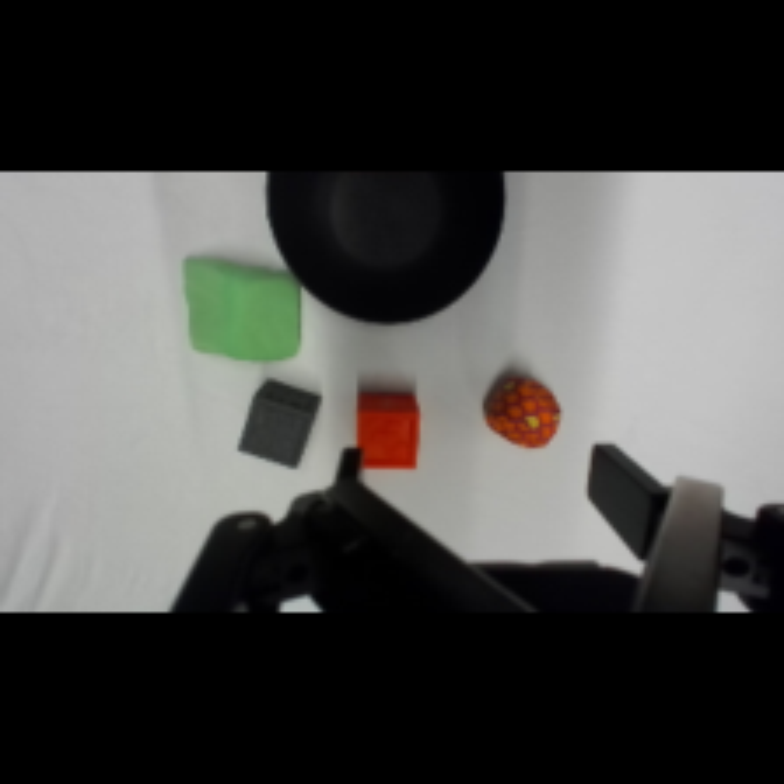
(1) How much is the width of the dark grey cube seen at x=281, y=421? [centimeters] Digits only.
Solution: 5.4
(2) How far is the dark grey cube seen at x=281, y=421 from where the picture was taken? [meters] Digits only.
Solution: 0.374
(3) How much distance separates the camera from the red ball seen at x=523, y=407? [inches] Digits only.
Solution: 14.5
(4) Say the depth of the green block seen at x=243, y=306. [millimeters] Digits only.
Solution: 347
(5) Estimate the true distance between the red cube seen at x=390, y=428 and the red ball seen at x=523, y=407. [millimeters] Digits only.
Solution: 118
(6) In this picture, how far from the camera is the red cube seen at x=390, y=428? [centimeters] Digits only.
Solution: 38.0
